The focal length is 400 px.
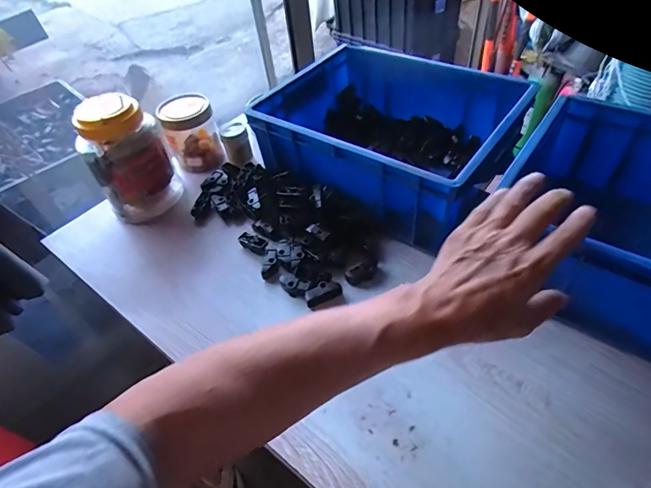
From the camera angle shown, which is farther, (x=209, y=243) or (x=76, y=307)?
(x=76, y=307)

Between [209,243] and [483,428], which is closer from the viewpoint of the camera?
[483,428]

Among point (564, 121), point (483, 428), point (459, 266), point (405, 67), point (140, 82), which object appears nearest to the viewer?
point (459, 266)

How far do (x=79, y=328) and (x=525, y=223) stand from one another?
1.142 metres

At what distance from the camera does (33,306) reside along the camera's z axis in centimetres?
89.0

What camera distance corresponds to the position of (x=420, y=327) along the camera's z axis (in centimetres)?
31.1

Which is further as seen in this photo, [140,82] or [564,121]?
[140,82]

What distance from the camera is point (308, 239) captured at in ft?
1.777

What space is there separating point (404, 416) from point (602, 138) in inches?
17.71

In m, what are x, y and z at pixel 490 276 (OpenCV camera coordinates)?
(0.131, 0.026, 0.317)

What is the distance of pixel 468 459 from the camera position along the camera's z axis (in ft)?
1.200

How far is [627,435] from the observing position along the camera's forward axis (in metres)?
0.376

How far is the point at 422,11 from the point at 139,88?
1334mm

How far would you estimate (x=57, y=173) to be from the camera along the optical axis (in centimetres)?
100.7

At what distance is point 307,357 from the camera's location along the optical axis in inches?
11.53

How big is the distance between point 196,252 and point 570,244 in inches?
18.85

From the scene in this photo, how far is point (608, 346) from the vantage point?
0.429 m

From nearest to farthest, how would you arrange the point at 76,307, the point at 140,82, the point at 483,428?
the point at 483,428 → the point at 76,307 → the point at 140,82

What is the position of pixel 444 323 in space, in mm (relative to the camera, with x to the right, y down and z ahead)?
(94, 62, 312)

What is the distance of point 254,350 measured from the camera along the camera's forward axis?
0.957 feet

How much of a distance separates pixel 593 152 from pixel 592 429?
1.204ft

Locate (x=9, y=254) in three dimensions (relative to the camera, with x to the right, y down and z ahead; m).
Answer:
(-0.457, 0.016, 0.576)

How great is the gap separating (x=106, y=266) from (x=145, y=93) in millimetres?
910
